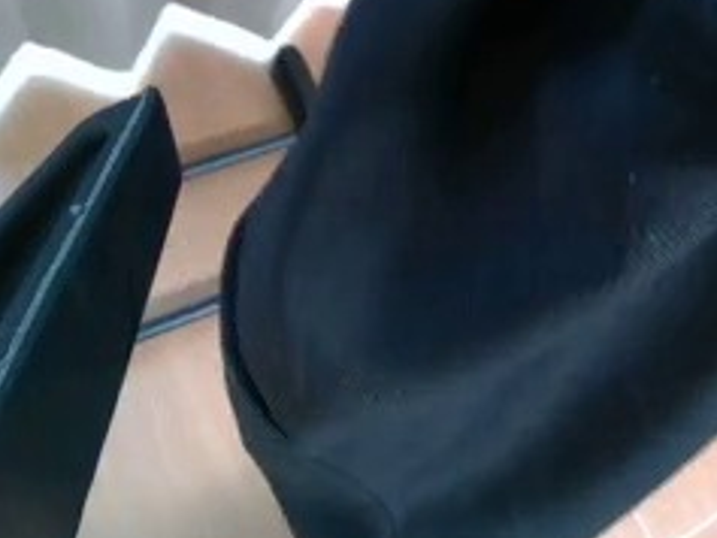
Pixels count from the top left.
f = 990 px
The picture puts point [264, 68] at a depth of 128 centimetres.
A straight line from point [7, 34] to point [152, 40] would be 19 centimetres long.
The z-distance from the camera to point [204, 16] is 125 centimetres.
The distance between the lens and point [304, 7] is 127 centimetres.
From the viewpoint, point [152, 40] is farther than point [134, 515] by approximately 17 centimetres.
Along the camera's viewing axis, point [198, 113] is 124 centimetres out.
